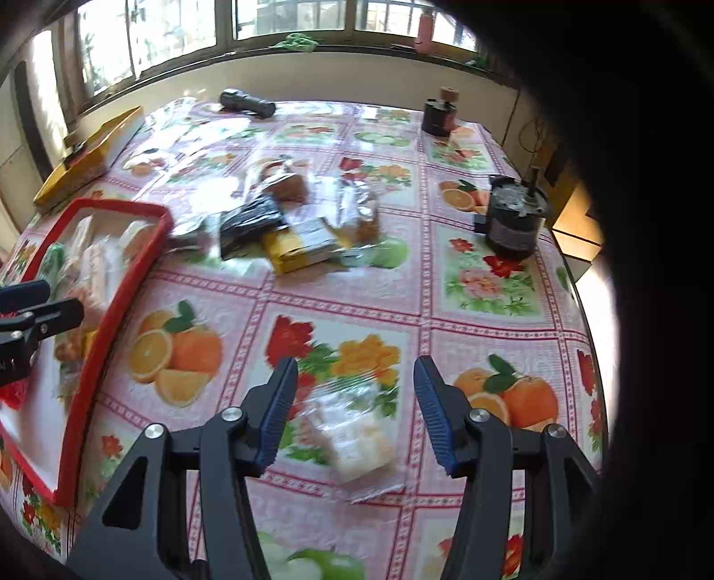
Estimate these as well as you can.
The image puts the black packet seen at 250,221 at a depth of 21.6 centimeters.
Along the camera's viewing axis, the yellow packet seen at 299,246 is 20.7 centimeters out.
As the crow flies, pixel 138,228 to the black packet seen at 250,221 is 12.0 centimeters.
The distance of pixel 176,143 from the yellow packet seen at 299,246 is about 34.8 centimeters.
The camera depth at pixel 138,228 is 19.7 centimeters.
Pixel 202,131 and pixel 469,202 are 44.1 centimeters apart.
